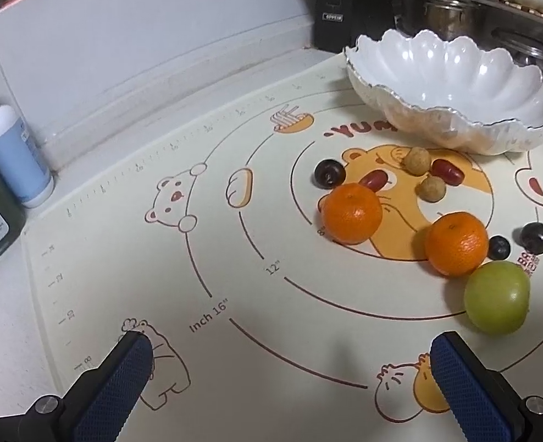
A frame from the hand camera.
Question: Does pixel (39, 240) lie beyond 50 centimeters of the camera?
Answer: No.

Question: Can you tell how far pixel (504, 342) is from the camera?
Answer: 17.7 centimeters.

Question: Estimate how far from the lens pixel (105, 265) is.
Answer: 27.7 centimeters.

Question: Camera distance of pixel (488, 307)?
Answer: 16.5 centimeters.

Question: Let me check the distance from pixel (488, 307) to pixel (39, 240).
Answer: 41.9 centimeters.

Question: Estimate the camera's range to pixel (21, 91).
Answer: 33.3 centimeters.

